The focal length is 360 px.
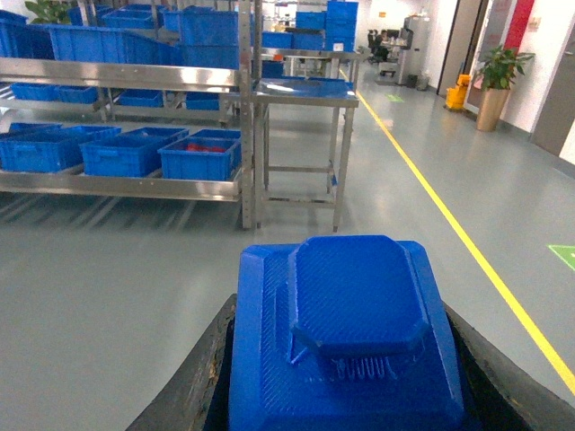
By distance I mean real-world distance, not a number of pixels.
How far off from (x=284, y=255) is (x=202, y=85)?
67.89 inches

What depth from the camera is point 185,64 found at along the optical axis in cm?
203.8

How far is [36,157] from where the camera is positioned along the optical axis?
1.86 meters

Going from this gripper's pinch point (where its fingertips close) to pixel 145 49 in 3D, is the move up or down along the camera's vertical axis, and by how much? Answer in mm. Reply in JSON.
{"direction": "up", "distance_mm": 926}

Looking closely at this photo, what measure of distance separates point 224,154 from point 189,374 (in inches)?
71.78

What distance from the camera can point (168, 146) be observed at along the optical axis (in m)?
1.94

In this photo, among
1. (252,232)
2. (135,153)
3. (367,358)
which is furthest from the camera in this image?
(252,232)

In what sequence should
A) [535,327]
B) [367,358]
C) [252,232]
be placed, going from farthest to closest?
[252,232]
[535,327]
[367,358]

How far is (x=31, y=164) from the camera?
73.76 inches

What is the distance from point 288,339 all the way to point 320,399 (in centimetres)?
1.2

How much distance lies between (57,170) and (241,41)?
116.3 cm

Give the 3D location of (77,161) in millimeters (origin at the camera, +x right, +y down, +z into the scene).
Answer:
(-1214, -356, 2007)

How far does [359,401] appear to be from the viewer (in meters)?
0.07

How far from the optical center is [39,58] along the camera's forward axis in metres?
1.70

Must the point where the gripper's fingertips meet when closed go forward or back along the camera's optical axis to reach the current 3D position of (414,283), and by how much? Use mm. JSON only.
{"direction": "back", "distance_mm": 29}

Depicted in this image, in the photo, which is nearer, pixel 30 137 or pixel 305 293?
pixel 305 293

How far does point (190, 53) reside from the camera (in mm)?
2010

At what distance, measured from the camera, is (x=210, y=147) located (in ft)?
7.35

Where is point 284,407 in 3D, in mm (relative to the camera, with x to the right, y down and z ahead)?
(-2, 33, 65)

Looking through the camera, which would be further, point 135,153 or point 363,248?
point 135,153

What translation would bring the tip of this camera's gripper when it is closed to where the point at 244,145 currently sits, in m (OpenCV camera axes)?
(-0.279, -0.443, 1.803)

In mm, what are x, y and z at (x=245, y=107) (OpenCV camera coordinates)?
(-249, -581, 1785)

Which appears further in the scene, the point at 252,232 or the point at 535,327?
the point at 252,232

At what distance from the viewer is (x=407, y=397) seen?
6.6cm

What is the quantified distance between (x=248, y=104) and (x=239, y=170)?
0.41 metres

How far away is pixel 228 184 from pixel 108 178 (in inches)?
24.04

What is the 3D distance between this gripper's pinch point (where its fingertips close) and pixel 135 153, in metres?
1.96
